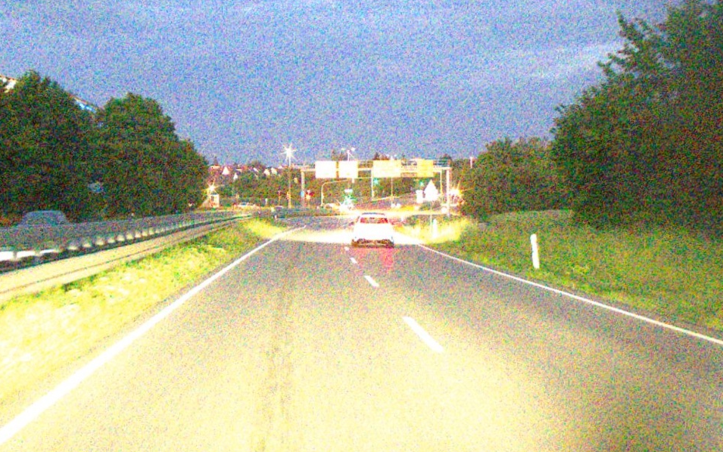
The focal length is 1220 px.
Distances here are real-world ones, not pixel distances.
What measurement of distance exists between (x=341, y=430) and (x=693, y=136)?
3643cm

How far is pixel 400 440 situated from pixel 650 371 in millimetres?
4594

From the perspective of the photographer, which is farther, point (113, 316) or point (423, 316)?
point (423, 316)

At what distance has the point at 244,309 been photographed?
18799mm

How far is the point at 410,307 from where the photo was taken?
779 inches

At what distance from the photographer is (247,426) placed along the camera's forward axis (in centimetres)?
858

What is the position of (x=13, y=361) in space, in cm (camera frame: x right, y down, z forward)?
(-292, 108, 1017)

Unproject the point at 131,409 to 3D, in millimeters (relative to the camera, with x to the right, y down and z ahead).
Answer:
(-1751, 1331, 9257)

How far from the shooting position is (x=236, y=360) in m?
12.4

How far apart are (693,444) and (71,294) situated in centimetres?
931

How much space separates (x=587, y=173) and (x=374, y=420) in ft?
157

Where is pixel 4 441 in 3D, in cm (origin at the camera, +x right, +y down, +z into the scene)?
(-235, 134, 796)

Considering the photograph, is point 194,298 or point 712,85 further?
point 712,85

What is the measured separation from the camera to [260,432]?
8.35m

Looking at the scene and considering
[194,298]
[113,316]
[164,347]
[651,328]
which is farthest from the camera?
[194,298]

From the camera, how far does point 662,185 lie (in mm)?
47319

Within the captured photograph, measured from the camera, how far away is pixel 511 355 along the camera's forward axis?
13.2 meters

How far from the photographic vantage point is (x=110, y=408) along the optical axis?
9.25 m

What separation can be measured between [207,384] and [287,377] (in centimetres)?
79

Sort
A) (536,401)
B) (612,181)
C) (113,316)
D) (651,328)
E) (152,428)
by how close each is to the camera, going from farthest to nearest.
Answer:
(612,181), (651,328), (113,316), (536,401), (152,428)

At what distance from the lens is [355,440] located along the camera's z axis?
26.5 feet

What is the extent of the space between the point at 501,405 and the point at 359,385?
146 cm

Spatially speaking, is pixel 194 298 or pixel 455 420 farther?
pixel 194 298
